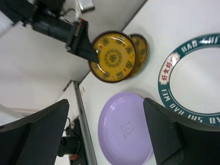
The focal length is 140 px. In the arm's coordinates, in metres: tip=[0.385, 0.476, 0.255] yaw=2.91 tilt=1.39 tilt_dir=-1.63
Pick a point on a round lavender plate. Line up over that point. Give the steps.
Round lavender plate: at (125, 130)
Where the gripper would land: (175, 123)
Offset right in the image ≈ -0.139 m
Offset up in the image ≈ -0.002 m
Image right, in the arm's axes = (cos(yaw), sin(yaw)) = (cos(2.91), sin(2.91)) = (-0.973, 0.230)
Image up, in the arm's axes = (-sin(yaw), cos(yaw)) = (-0.230, -0.973)
Move = offset right * image right + offset up * image up = -0.139 * (-0.973, 0.230) + (-0.002) * (-0.230, -0.973) = (0.136, -0.030) m
Goal = tip + move = (0.385, 0.476) + (0.136, -0.030) = (0.521, 0.446) m
Distance to move = sqrt(0.136^2 + (-0.030)^2) = 0.139 m
Lined up to begin with (within 0.02 m)? 0.139 >= 0.02, so no
